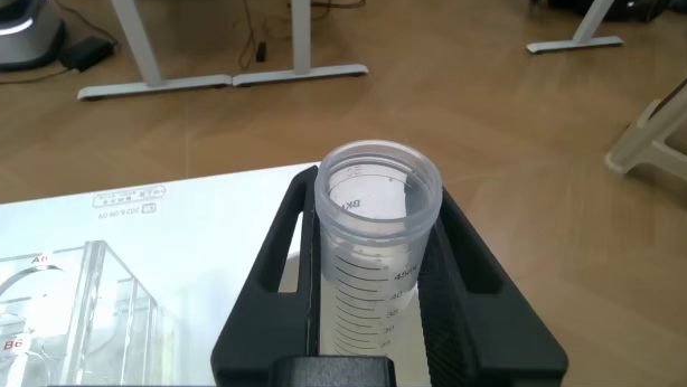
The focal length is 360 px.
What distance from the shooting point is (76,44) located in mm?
1663

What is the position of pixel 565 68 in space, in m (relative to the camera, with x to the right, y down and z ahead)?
(1.083, -0.608, 1.786)

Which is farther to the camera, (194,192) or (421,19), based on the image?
(421,19)

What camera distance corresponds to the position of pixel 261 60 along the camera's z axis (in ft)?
5.488

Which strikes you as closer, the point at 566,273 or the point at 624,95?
the point at 566,273

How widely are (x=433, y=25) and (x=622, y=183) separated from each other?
1234 millimetres

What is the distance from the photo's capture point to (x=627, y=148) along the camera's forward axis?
130.7 cm

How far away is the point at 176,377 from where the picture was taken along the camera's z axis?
7.62 inches

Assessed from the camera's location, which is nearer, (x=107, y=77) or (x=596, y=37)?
(x=107, y=77)

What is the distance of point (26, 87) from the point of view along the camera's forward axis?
144.7cm

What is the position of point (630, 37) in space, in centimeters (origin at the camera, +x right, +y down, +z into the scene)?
(159.3, -86.6, 203.9)

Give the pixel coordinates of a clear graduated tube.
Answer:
[376,246]

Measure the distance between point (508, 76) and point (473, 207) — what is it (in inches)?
33.97

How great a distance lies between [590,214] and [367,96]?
927 millimetres

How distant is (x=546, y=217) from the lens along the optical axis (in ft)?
3.889

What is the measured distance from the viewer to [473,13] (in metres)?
2.119

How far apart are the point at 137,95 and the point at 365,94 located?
938 millimetres

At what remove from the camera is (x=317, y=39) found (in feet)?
5.990
